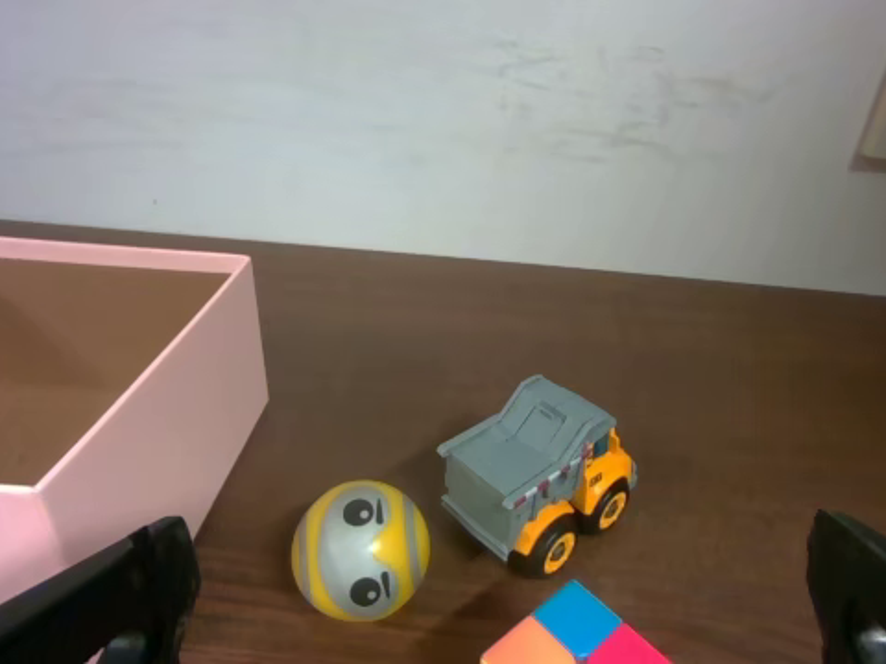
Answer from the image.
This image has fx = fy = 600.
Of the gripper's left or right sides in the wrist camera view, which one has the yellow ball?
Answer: left
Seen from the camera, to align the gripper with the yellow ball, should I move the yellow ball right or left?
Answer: right
